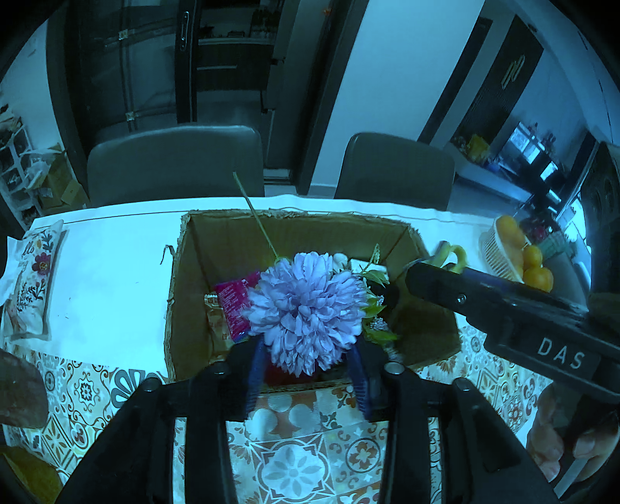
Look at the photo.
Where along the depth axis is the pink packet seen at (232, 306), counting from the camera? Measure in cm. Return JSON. {"value_cm": 23.5}
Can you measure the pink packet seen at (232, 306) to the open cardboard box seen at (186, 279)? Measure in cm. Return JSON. {"value_cm": 6.5}
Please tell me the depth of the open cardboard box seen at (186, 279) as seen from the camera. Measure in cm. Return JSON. {"value_cm": 18.2}
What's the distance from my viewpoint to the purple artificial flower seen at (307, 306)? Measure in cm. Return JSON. {"value_cm": 9.3}
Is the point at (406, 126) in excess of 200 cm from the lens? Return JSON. {"value": false}
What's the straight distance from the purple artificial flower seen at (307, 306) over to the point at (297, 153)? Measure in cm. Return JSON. {"value_cm": 156.8}
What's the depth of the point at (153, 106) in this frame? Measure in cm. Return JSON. {"value_cm": 87.8}
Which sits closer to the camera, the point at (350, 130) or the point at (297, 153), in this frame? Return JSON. {"value": "point at (350, 130)"}
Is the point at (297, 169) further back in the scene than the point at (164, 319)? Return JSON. {"value": true}
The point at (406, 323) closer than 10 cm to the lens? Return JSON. {"value": false}
